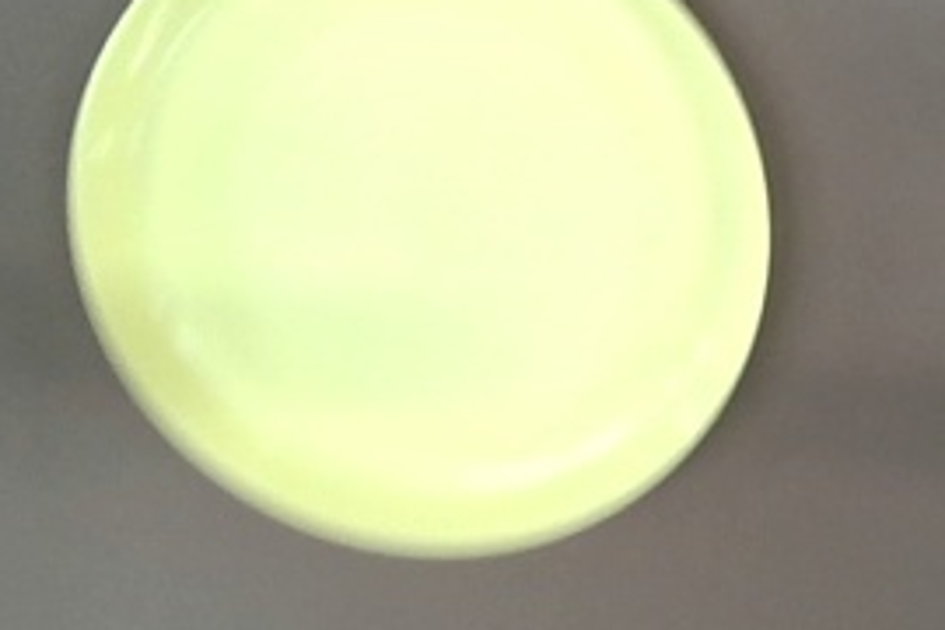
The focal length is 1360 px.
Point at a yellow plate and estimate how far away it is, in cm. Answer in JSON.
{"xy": [418, 180], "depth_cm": 36.5}
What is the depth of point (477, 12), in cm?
34.7
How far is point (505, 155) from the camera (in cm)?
36.1
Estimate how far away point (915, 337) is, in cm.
37.6
